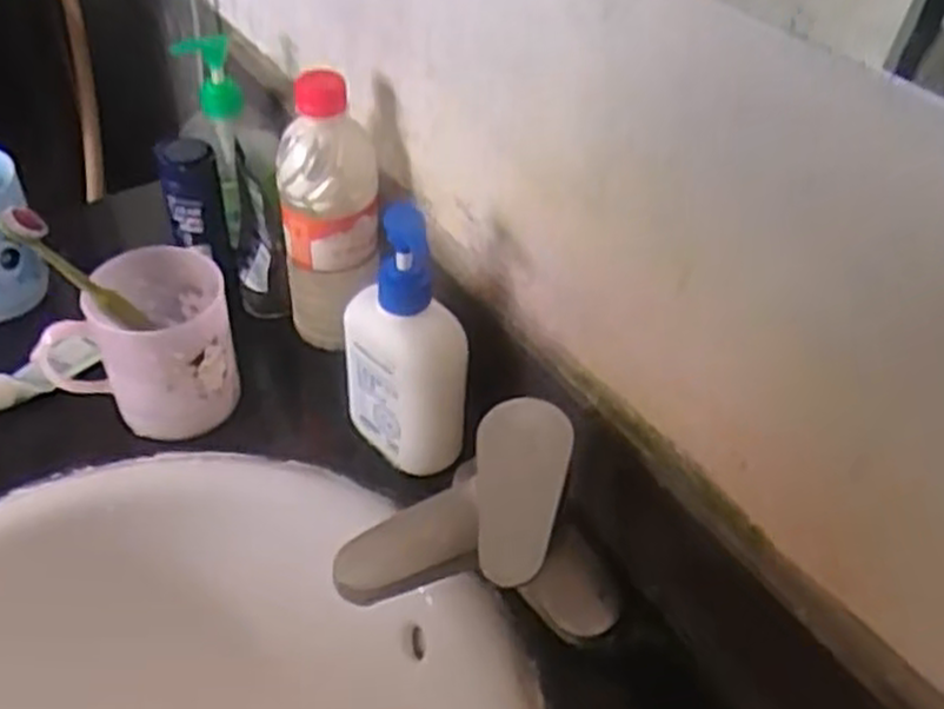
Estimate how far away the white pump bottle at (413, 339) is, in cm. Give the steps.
Endpoints: (406, 199), (405, 473)
Real span ≈ 16.7 cm
Span in pixels = √((406 - 405)² + (473 - 199)²) = 274 px
Focal length ≈ 920 px
Depth = focal length · real span / span in pixels = 920 · 16.7 / 274 = 56.1 cm
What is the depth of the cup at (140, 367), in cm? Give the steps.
Endpoints: (30, 355), (236, 356)
Real span ≈ 13.7 cm
Span in pixels = √((236 - 30)² + (356 - 355)²) = 206 px
Depth = focal length · real span / span in pixels = 920 · 13.7 / 206 = 61.2 cm
